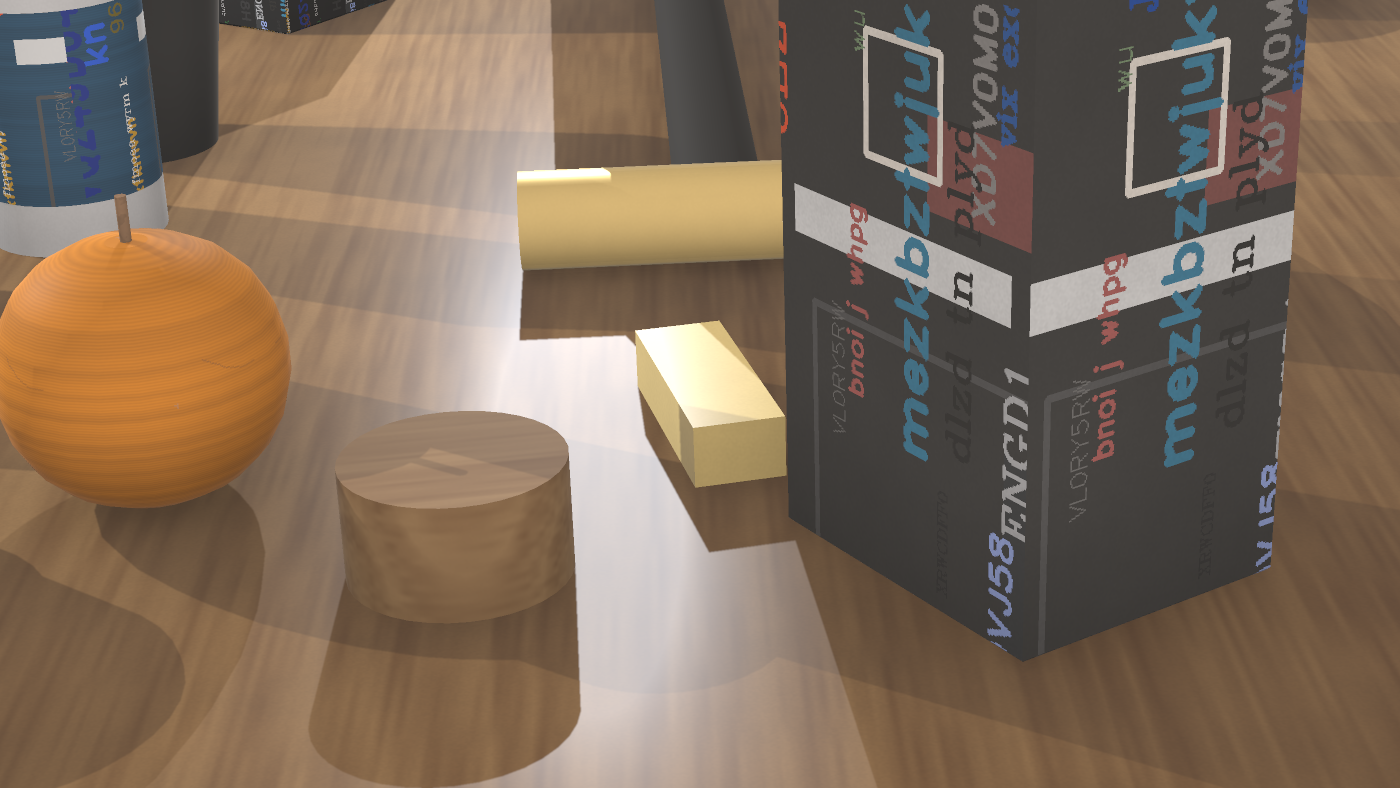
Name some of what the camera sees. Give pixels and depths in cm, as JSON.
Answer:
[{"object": "hammer", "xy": [667, 201], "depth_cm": 65.1}]

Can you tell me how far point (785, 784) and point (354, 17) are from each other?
0.566m

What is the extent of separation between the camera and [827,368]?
49.2 centimetres

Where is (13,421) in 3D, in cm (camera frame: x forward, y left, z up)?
(51.3, 14.4, -0.6)

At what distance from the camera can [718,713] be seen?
1.465ft

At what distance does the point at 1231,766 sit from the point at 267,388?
218 mm

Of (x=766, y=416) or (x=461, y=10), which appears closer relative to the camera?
(x=766, y=416)

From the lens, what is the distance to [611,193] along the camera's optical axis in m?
0.652

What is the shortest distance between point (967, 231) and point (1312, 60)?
430mm

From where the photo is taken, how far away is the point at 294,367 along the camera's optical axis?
607mm

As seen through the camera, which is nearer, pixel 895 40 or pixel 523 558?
pixel 895 40

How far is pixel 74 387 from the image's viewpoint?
1.645 feet

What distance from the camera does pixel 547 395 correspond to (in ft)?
1.921

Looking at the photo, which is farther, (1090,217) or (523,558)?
(523,558)

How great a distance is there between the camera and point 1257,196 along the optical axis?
454mm

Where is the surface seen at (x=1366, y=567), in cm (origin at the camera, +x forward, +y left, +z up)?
(49.1, -13.4, -3.5)

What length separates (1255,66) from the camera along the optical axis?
0.443 meters

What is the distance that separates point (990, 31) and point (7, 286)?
0.345 meters
